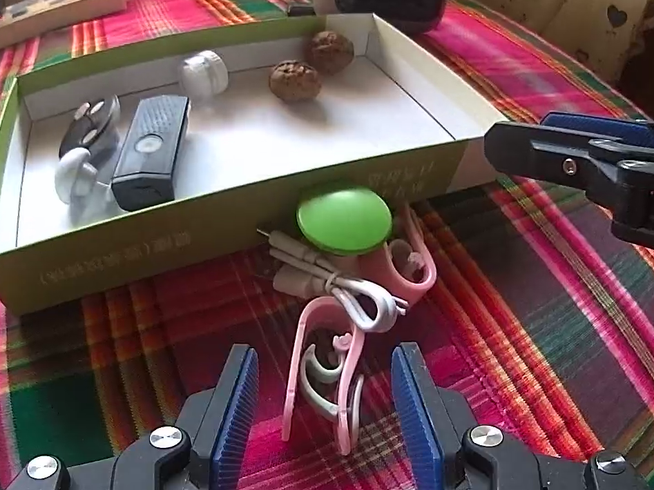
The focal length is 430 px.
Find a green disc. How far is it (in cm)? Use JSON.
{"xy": [344, 220], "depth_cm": 14.3}
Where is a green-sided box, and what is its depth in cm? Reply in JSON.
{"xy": [207, 221], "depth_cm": 14.4}
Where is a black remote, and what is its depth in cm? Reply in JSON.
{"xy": [151, 151], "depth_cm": 16.5}
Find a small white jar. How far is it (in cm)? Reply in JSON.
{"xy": [204, 73], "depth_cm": 21.3}
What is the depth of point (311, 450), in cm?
12.2
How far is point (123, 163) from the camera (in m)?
0.16
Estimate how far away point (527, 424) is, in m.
0.13
